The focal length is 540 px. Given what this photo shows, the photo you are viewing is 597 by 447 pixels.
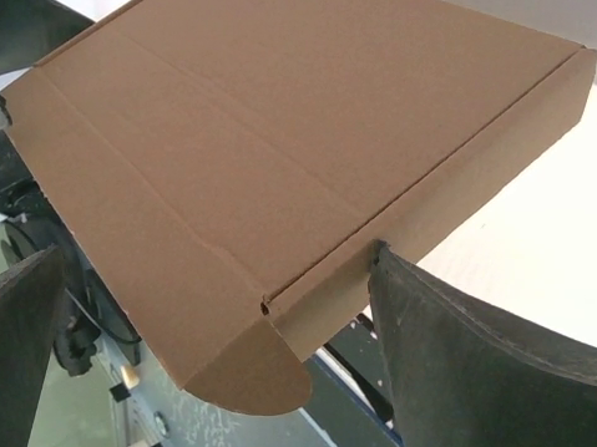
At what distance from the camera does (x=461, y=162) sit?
159 millimetres

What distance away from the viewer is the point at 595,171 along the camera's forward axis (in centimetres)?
21.7

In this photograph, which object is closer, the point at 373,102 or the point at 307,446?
the point at 373,102

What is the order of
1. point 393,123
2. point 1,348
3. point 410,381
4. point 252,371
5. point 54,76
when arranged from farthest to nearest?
point 54,76 → point 393,123 → point 252,371 → point 410,381 → point 1,348

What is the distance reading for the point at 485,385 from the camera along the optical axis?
3.54 inches

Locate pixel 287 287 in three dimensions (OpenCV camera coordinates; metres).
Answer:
(-0.004, 0.017, 0.147)

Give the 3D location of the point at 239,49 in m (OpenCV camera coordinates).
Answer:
(-0.023, -0.069, 0.209)

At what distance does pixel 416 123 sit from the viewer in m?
0.168

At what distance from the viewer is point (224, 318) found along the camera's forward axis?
5.73 inches

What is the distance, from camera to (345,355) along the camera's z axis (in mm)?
372

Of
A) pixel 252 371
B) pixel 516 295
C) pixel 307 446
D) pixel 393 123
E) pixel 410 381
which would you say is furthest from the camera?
pixel 307 446

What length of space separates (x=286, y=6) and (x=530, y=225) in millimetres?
139

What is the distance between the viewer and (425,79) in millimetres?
178

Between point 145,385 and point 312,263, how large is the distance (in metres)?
0.692

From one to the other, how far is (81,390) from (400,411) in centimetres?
177.5

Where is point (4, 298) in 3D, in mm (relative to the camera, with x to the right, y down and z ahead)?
(-58, 15, 100)

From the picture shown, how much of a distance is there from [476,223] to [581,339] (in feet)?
0.206

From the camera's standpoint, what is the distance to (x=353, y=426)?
38.6 centimetres

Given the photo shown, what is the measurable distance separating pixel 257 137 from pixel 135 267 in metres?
0.059

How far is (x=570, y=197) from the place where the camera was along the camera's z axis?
22.8cm

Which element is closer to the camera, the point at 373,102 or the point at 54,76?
the point at 373,102

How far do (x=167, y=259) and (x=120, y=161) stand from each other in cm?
5.0

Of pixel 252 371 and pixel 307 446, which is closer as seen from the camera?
pixel 252 371
